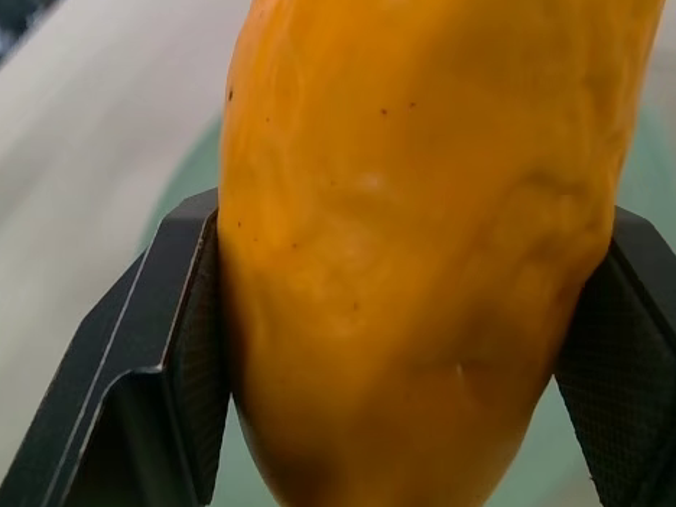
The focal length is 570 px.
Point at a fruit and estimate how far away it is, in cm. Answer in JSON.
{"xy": [447, 156], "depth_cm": 5.7}
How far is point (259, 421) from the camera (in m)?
0.07
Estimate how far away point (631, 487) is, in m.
0.06
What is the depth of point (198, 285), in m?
0.07
